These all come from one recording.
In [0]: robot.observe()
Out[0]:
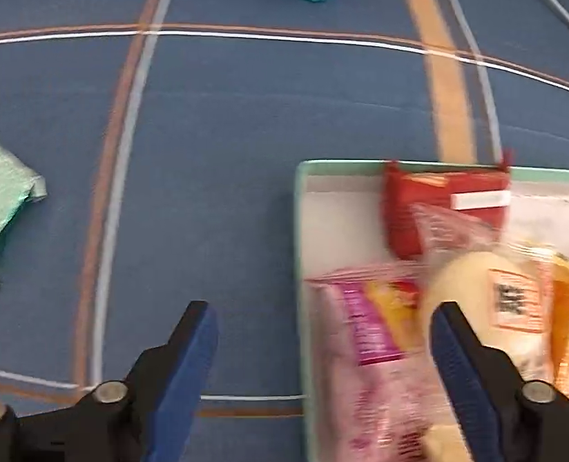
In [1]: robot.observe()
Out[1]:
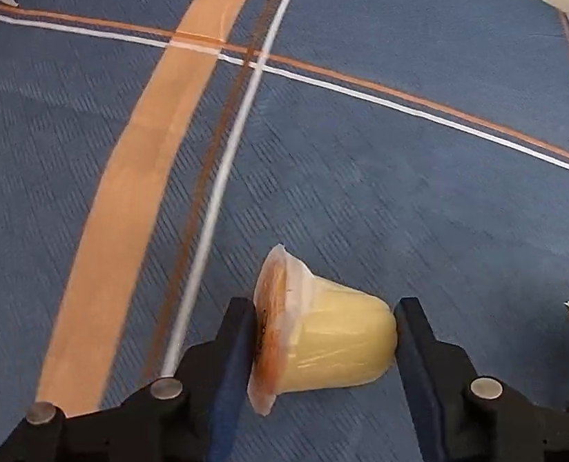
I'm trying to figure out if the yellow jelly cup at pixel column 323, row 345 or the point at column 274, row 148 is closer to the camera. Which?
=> the yellow jelly cup at pixel column 323, row 345
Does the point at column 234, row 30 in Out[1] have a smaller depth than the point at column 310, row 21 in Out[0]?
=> yes
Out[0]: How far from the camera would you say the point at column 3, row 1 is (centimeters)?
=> around 26.0 cm
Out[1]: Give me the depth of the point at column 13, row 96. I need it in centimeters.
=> around 16.1 cm
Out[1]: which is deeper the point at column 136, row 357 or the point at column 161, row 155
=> the point at column 161, row 155
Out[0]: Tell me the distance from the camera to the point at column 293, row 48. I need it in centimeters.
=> around 26.5 cm
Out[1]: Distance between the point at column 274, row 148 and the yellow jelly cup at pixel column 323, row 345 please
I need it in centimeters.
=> around 9.4 cm
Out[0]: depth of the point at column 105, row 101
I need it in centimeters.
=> around 23.7 cm
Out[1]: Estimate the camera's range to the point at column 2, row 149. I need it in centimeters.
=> around 15.2 cm
